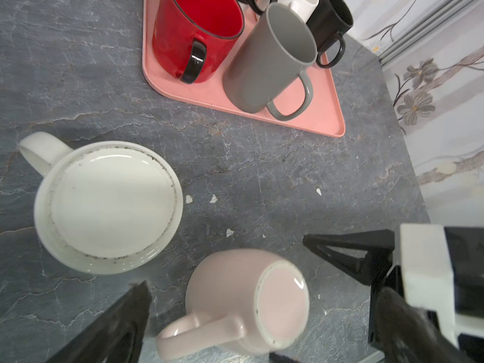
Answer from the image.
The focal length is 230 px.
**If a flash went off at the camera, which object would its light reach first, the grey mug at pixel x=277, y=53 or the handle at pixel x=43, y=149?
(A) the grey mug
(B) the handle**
(B)

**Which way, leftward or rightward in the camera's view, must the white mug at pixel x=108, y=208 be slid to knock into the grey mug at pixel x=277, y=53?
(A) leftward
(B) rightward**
(B)

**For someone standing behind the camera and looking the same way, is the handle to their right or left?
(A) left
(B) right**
(A)

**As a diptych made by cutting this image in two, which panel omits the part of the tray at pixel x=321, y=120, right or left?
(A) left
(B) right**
(A)

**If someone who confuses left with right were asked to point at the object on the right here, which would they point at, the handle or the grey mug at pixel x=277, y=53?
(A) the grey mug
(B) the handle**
(B)

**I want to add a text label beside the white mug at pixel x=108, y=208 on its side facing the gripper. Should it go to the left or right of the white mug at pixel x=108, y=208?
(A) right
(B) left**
(A)

